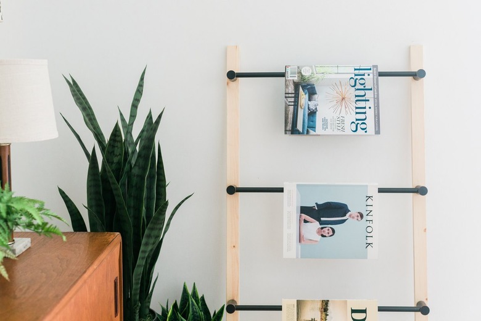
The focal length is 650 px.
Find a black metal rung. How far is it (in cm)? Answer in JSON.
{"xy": [280, 189], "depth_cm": 197.1}
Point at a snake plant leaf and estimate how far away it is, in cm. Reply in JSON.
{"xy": [126, 242], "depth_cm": 175.4}
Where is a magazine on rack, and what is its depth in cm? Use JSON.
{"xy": [331, 100], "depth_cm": 194.6}
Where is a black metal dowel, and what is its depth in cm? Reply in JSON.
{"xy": [279, 308], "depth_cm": 197.5}
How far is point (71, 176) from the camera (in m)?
2.034
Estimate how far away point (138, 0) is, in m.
1.997
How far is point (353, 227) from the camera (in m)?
1.953
